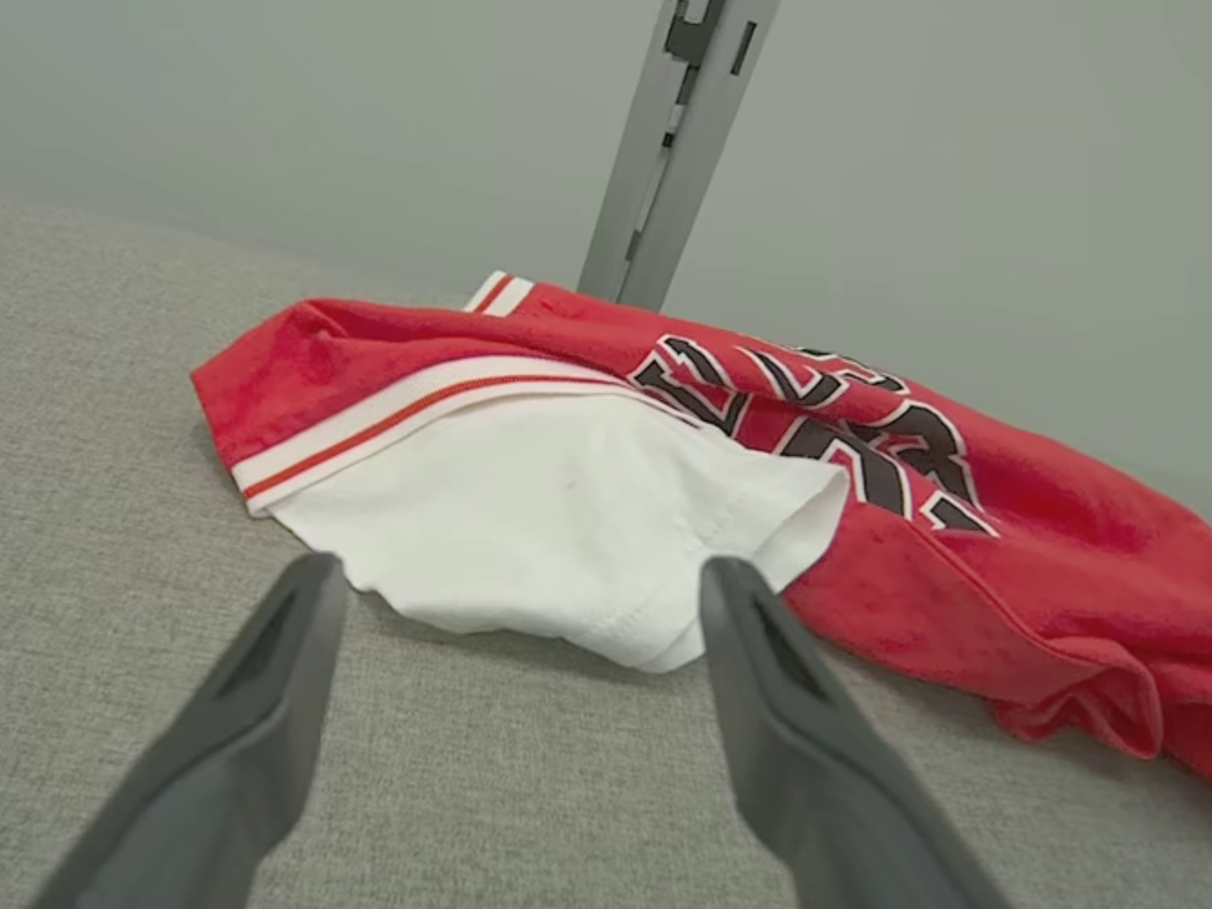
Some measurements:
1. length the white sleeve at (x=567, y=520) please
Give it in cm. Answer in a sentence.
I make the white sleeve at (x=567, y=520) about 13.5 cm.
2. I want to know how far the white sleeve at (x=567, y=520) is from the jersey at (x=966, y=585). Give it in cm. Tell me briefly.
Just about 11.2 cm.
